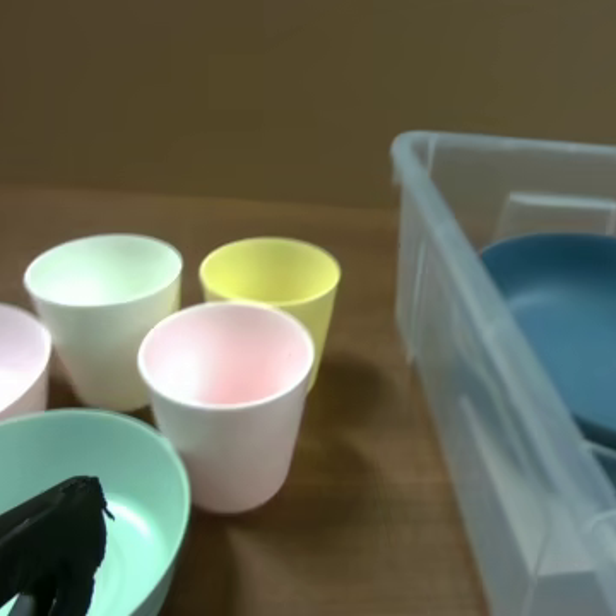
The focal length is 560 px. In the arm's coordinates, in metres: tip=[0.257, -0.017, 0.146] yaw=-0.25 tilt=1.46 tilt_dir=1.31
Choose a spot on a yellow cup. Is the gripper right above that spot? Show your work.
Yellow cup: at (279, 272)
Going straight down, the gripper lands: below the image
Offset right in the image ≈ -0.050 m
Offset up in the image ≈ 0.241 m
Image right, in the arm's axes = (cos(yaw), sin(yaw)) = (cos(-0.25), sin(-0.25)) = (0.969, -0.247)
Image up, in the arm's axes = (-sin(yaw), cos(yaw)) = (0.247, 0.969)
Move = offset right × image right + offset up × image up = -0.050 × (0.969, -0.247) + 0.241 × (0.247, 0.969) = (0.011, 0.246) m
Target = tip + move = (0.257, -0.017) + (0.011, 0.246) = (0.268, 0.229) m
Distance to move = √(0.011² + 0.246²) = 0.246 m
Lined up (within 0.02 m)? 0.246 ≥ 0.02, so no
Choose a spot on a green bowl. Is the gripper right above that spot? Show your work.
Green bowl: at (28, 452)
Going straight down, the gripper lands: below the image
Offset right in the image ≈ -0.146 m
Offset up in the image ≈ 0.114 m
Image right, in the arm's axes = (cos(yaw), sin(yaw)) = (cos(-0.25), sin(-0.25)) = (0.969, -0.247)
Image up, in the arm's axes = (-sin(yaw), cos(yaw)) = (0.247, 0.969)
Move = offset right × image right + offset up × image up = -0.146 × (0.969, -0.247) + 0.114 × (0.247, 0.969) = (-0.113, 0.147) m
Target = tip + move = (0.257, -0.017) + (-0.113, 0.147) = (0.144, 0.130) m
Distance to move = √((-0.113)² + 0.147²) = 0.185 m
Lined up (within 0.02 m)? 0.185 ≥ 0.02, so no
